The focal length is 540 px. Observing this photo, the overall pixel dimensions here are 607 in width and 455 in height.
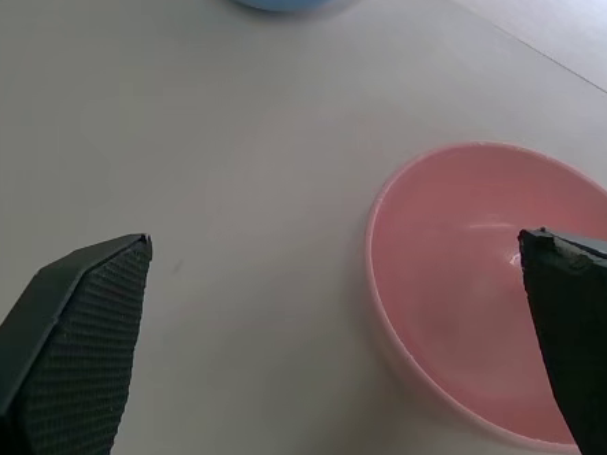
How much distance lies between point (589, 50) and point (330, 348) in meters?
0.316

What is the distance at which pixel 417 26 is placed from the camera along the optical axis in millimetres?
369

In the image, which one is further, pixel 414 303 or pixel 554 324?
pixel 414 303

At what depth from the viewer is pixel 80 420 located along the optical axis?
71mm

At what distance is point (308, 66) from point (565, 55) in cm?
19.8

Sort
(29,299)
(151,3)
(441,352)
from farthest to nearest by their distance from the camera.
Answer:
(151,3) → (441,352) → (29,299)

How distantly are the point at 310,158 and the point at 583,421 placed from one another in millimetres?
220

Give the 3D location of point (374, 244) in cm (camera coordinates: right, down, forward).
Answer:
(3.3, 0.8, 25.2)

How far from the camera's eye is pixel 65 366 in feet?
0.221

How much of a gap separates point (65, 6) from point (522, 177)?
0.923ft

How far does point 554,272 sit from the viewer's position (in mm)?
91

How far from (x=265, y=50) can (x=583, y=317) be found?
282mm

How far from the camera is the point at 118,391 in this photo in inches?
3.36

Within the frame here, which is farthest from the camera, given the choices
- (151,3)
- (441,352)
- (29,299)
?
(151,3)

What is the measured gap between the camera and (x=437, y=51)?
1.180 ft

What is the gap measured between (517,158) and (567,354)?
208 millimetres

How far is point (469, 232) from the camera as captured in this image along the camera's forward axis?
28.0 cm

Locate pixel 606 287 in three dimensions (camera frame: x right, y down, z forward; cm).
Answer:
(4.1, 0.8, 7.5)

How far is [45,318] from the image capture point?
67 millimetres

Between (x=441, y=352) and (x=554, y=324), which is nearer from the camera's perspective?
(x=554, y=324)

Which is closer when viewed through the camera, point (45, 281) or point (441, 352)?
point (45, 281)

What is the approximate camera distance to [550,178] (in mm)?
279

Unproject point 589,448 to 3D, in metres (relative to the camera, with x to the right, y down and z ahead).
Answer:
(0.041, 0.032, 0.080)
